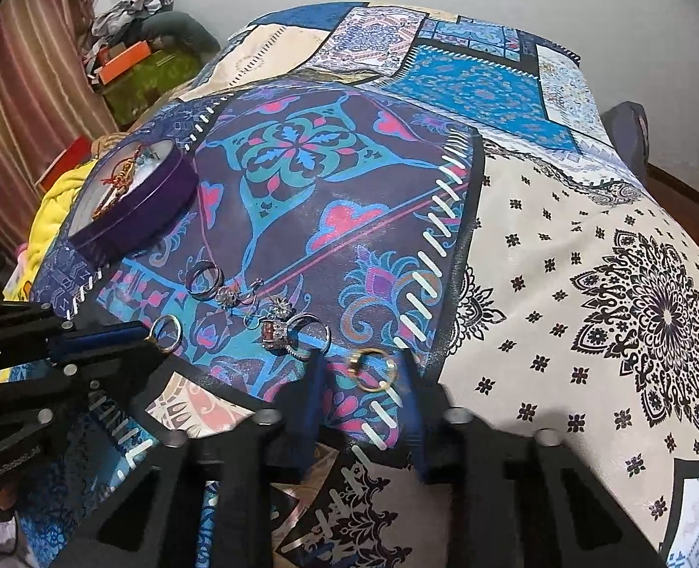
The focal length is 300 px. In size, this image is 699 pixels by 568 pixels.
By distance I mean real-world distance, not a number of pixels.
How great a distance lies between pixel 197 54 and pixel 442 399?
1.938 meters

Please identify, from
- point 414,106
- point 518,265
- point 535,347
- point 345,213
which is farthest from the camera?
point 414,106

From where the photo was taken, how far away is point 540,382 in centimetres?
8.7

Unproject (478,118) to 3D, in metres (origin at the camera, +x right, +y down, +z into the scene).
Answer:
(0.142, -0.185, 0.280)

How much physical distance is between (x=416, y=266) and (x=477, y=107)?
300 mm

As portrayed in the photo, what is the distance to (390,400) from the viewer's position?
11.4 centimetres

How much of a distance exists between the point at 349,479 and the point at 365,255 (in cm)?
9.7

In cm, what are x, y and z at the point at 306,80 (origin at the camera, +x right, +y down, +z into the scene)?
(-4.5, -20.9, 26.2)

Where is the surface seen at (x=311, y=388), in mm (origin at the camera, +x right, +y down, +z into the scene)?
(-12, 33, 93)

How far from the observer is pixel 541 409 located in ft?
0.260

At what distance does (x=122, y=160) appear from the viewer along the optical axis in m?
0.181

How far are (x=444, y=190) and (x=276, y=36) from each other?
572mm

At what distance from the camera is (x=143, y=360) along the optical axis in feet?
0.396

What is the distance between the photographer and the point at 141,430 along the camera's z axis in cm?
10.4

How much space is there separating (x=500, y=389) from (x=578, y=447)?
0.126 ft

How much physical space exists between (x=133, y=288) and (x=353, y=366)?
5.45 inches

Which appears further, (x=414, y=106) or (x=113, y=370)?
(x=414, y=106)

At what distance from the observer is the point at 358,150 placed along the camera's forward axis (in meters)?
0.160

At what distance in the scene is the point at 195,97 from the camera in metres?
0.369

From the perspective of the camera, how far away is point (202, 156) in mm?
189

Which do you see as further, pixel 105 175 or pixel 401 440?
pixel 105 175

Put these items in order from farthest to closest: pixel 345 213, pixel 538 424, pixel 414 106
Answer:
pixel 414 106
pixel 345 213
pixel 538 424

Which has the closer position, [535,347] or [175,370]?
[535,347]
